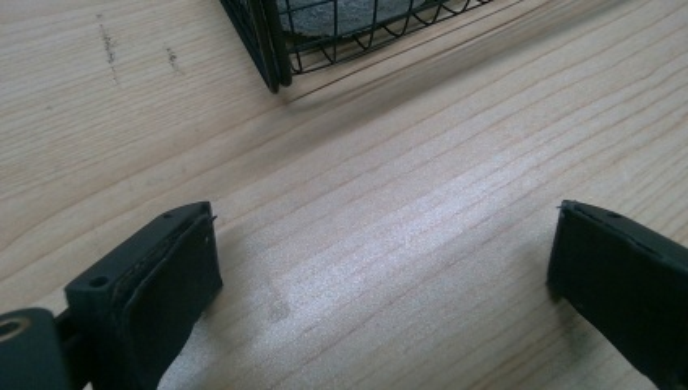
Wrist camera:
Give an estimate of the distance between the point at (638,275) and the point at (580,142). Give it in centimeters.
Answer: 6.5
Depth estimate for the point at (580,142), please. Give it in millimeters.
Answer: 117
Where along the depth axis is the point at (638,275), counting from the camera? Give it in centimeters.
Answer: 6.7
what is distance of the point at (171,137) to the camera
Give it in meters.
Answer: 0.120
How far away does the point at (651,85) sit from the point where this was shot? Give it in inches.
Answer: 5.0
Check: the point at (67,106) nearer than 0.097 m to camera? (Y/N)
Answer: N.
